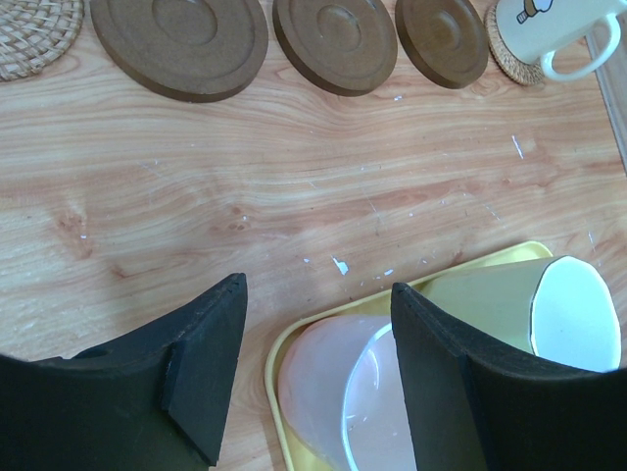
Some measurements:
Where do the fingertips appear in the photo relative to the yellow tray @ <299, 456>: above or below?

above

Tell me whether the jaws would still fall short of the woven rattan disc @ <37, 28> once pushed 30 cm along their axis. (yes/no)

no

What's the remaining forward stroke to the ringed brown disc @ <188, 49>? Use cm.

about 16.4 cm

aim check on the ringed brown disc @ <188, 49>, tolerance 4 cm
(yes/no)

no

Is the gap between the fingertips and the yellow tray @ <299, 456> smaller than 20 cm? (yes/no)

yes

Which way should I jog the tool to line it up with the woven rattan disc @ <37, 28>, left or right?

left

